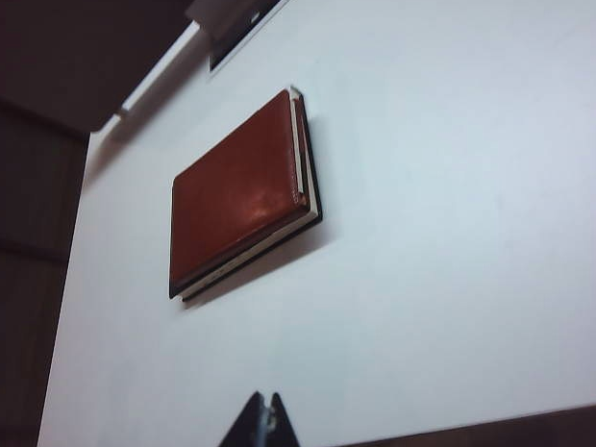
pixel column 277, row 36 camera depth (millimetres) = 599
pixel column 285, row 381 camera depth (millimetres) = 406
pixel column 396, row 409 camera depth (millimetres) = 319
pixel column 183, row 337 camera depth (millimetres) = 549
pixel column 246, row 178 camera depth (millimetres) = 469
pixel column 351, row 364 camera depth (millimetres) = 359
